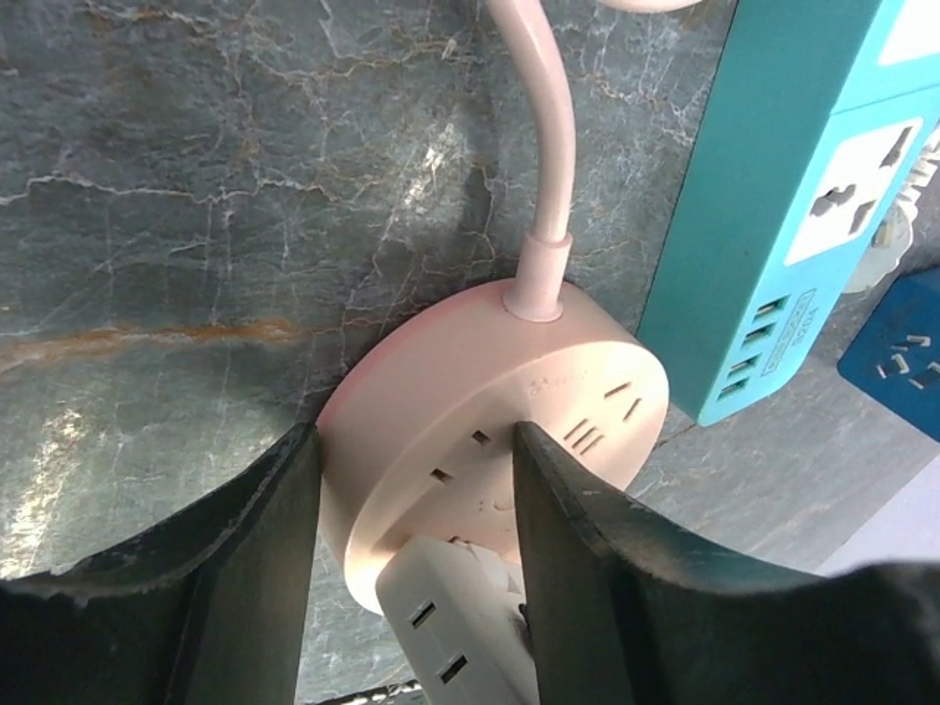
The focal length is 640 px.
Considering the blue cube socket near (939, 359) and the white plug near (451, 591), the object farther from the gripper's fingertips is the blue cube socket.
As viewed by the camera, the teal power strip sits, relative to the gripper fingers, on the right.
Relative to the teal power strip, the blue cube socket in camera depth is farther.
In image terms, the vertical direction the teal power strip must move to reach the white plug is down.
